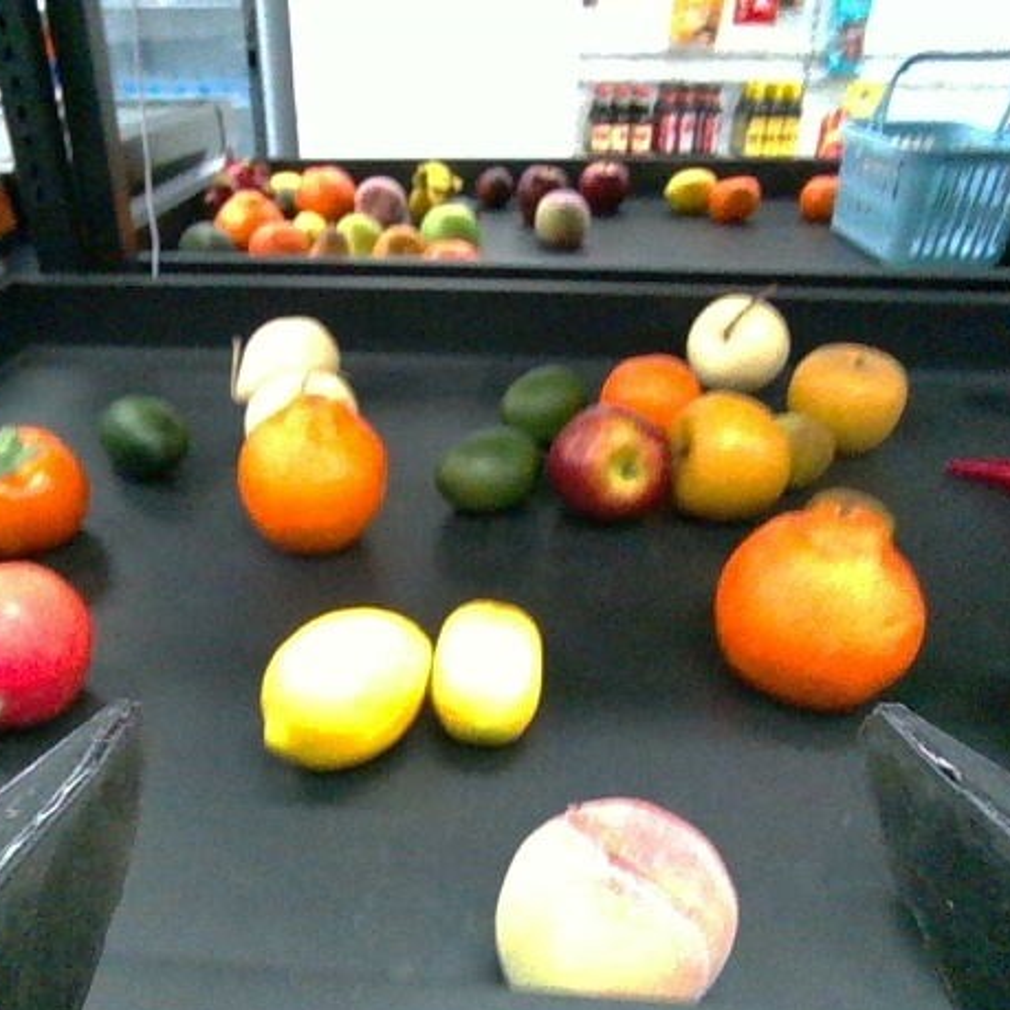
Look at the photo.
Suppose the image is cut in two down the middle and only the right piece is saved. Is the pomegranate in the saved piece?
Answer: No.
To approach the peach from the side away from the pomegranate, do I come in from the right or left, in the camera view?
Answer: Right.
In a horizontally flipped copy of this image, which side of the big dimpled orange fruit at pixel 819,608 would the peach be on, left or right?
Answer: Right.
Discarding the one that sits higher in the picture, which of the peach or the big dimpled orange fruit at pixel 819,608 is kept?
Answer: The peach.
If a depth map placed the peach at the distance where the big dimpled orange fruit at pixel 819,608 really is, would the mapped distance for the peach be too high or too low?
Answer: Too high.
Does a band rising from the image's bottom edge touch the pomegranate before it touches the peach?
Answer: No.
